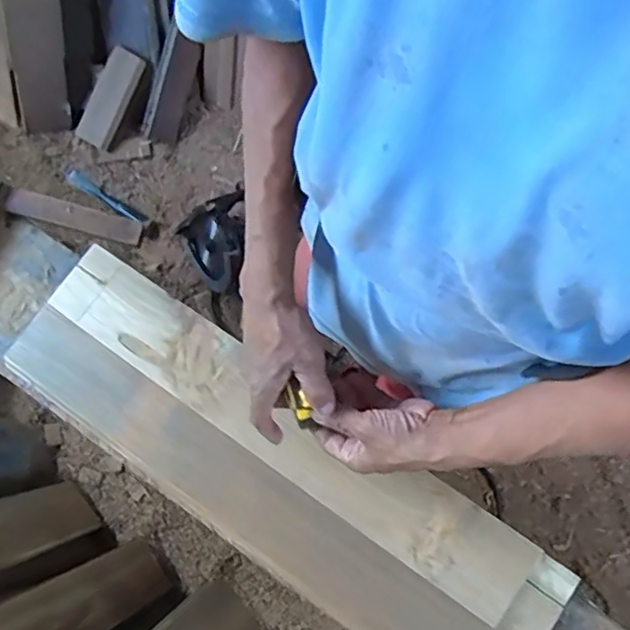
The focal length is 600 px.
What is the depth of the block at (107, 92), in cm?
139.6
